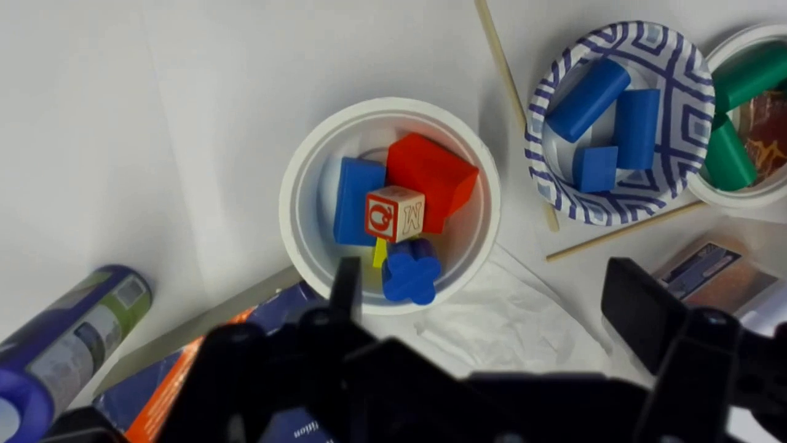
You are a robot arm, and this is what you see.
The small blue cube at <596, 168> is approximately 3.4 centimetres in width.
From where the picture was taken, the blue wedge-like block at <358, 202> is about 34.1 centimetres away.
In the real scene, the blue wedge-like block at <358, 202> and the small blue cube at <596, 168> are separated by 20.0 centimetres, point to point.
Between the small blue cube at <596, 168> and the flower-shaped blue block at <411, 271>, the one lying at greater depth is the small blue cube.
